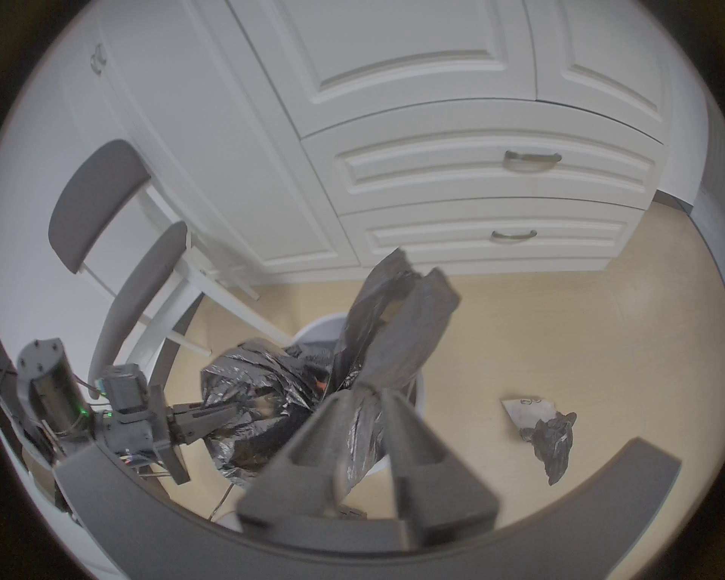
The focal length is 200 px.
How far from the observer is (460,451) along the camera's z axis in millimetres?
312

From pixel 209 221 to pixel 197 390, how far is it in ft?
2.18

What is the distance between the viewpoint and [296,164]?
33.1cm

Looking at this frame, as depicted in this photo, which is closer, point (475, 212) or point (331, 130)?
point (331, 130)

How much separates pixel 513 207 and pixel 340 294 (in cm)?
54.0

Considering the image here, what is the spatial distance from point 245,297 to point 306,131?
750 mm

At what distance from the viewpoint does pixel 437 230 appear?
42.0 centimetres

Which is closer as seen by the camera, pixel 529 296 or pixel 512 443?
pixel 512 443

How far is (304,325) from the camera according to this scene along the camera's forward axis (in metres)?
0.62

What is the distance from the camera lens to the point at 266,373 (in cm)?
16.1

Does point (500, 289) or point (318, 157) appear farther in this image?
point (500, 289)

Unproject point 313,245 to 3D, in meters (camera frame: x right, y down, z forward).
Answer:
(-0.137, -0.130, 0.533)

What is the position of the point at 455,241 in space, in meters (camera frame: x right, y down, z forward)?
(0.225, -0.122, 0.436)

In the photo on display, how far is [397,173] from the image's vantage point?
32.2 centimetres

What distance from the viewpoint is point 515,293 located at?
1.507 ft

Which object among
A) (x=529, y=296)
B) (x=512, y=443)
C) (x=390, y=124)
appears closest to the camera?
(x=390, y=124)

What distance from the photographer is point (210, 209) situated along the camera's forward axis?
1.470 feet

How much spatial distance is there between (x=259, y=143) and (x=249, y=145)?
2.6 centimetres

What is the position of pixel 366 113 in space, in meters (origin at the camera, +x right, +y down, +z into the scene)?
(0.007, -0.280, 0.240)

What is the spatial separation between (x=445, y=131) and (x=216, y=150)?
0.45m

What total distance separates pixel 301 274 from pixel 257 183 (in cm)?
36.4

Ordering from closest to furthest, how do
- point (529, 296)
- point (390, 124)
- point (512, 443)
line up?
point (390, 124) < point (512, 443) < point (529, 296)

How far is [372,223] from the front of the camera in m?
0.44
